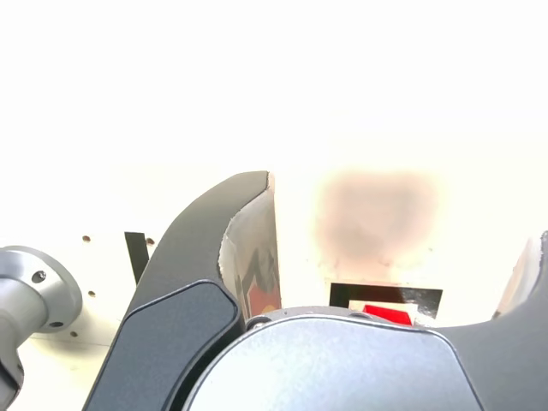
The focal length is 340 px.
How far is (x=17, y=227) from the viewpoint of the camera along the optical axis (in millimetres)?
320

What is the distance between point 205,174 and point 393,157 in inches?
5.85

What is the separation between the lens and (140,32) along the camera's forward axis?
236 millimetres

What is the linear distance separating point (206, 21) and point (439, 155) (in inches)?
7.56

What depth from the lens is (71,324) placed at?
1.172 feet

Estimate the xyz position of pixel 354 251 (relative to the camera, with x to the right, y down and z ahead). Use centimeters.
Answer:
(7.2, 3.9, 28.7)

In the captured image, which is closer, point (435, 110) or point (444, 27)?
point (444, 27)

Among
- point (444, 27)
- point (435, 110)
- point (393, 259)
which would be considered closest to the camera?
point (444, 27)

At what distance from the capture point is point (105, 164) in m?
0.282

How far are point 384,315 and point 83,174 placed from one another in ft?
0.982

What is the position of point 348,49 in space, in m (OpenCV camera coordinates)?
(0.052, -0.106, 0.225)

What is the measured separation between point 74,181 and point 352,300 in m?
0.271

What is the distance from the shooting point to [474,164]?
24.6 cm

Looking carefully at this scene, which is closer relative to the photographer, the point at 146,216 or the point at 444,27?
the point at 444,27

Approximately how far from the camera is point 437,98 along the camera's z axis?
9.07 inches

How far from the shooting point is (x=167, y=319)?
0.220 feet

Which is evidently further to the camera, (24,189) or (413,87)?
(24,189)

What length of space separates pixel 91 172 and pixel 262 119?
0.157 meters

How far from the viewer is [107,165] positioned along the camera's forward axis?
0.282 metres

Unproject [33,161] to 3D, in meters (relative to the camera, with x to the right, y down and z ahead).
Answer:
(-0.208, -0.039, 0.289)

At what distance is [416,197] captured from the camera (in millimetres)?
262

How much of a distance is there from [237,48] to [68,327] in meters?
0.348

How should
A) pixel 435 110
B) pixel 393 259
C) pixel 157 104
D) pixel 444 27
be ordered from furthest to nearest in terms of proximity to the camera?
pixel 393 259 > pixel 157 104 > pixel 435 110 > pixel 444 27
